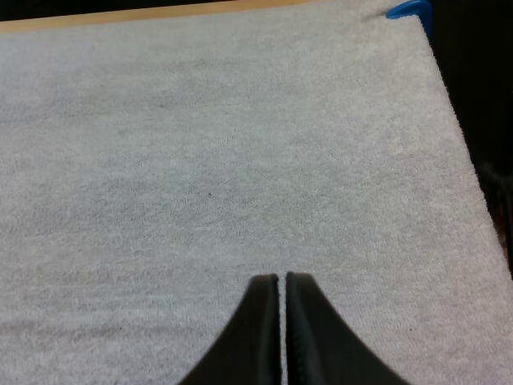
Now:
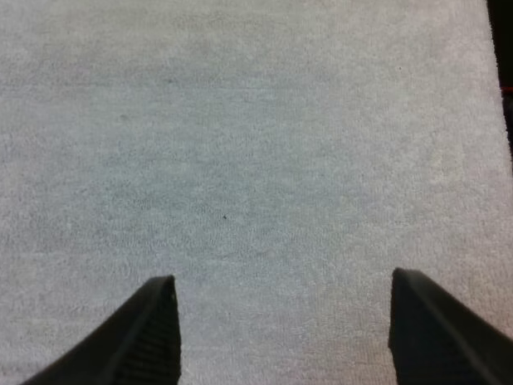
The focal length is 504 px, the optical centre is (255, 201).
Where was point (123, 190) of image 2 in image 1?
[118, 183]
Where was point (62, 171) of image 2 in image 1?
[65, 174]
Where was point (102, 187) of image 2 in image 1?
[100, 182]
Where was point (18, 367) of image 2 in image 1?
[12, 325]
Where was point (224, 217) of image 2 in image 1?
[209, 194]
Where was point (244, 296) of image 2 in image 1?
[228, 251]
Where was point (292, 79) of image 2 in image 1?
[266, 95]
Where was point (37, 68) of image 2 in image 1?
[48, 107]
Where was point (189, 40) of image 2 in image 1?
[178, 78]
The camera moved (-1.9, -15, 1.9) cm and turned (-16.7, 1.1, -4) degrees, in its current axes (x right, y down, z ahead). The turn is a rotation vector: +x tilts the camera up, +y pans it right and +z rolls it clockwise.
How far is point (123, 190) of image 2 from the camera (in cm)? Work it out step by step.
In image 1: (118, 183)
Lens distortion: small
Without the rotation = (118, 183) rotated by (16.7, -1.1, 4) degrees = (106, 19)
Parallax in y = 19 - 190 = -171 px
Pixels from centre = 19 - 201 = -182 px
Depth = (focal length * move down - pixels from centre * move ahead) / parallax = (504 * (-15) - (-182) * 1.9) / (-171) = (-7560 - (-345.8)) / (-171) = -7214.2 / (-171) = 42.2 cm
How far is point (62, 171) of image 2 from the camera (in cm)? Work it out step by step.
In image 1: (65, 174)
Lens distortion: small
Without the rotation = (65, 174) rotated by (16.7, -1.1, 4) degrees = (49, 4)
Parallax in y = 4 - 171 = -167 px
Pixels from centre = 4 - 201 = -197 px
Depth = (focal length * move down - pixels from centre * move ahead) / parallax = (504 * (-15) - (-197) * 1.9) / (-167) = (-7560 - (-374.3)) / (-167) = -7185.7 / (-167) = 43.0 cm
